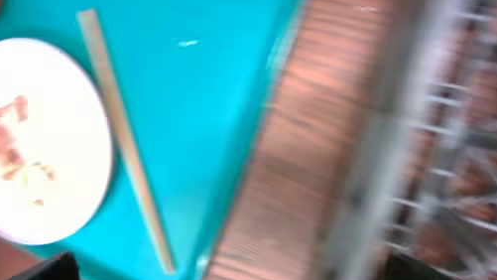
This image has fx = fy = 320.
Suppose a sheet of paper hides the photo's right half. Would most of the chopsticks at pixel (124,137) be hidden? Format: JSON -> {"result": "no"}
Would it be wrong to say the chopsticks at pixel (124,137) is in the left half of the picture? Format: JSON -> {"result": "no"}
